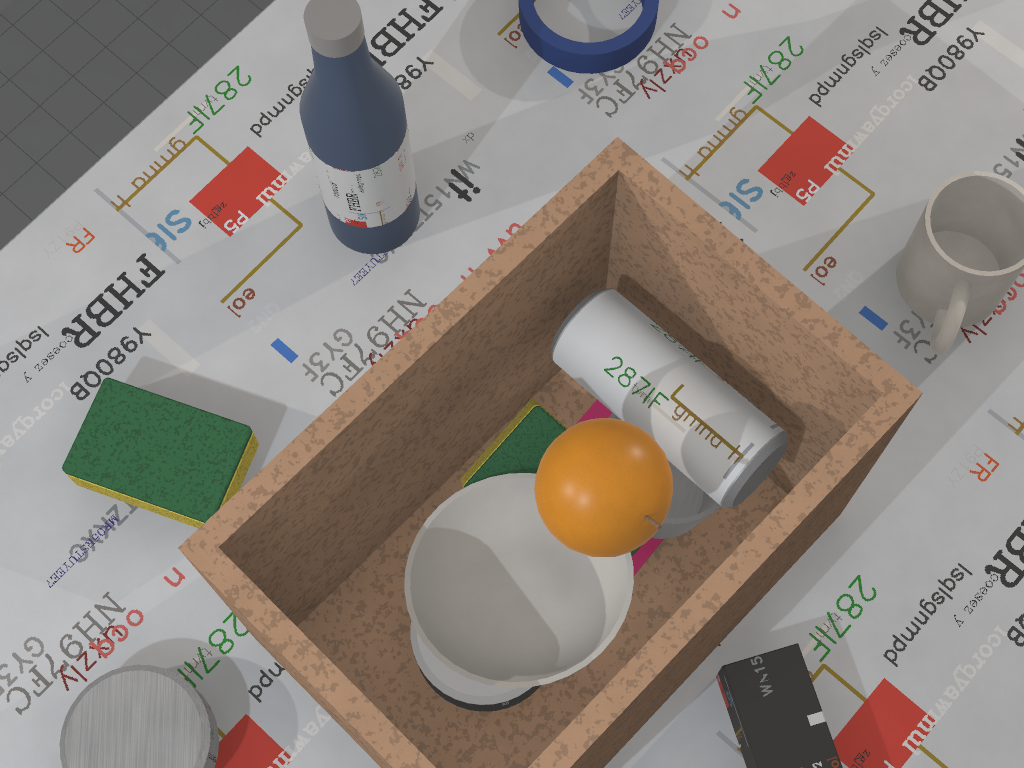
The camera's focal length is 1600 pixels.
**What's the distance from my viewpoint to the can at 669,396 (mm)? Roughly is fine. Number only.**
853

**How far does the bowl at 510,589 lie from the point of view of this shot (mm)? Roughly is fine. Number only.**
829

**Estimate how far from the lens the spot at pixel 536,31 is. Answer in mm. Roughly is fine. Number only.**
1064

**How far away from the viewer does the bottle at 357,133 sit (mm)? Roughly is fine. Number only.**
897

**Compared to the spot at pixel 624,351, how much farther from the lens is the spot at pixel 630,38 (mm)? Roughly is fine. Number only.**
198

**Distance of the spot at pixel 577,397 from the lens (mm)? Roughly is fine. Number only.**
998

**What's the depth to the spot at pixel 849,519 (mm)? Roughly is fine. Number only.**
972

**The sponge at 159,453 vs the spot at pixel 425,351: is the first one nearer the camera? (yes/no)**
no

